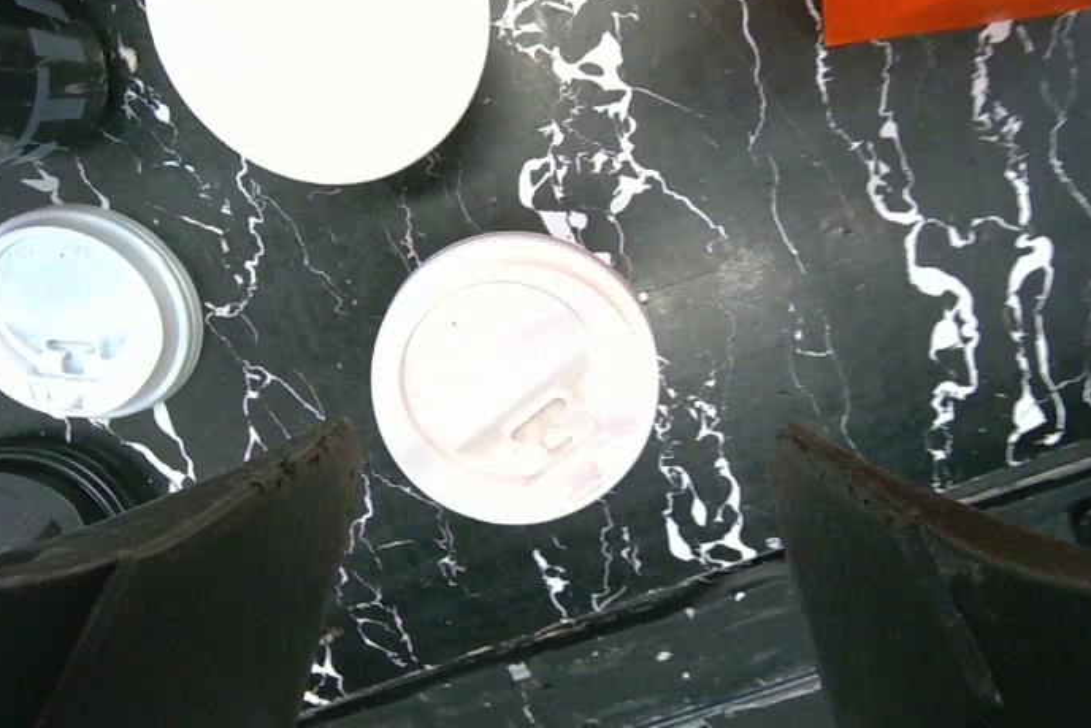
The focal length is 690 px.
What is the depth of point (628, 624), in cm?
35.0
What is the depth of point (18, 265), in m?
0.265
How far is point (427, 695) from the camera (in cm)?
35.6
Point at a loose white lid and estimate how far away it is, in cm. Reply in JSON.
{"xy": [80, 308], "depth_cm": 27.1}
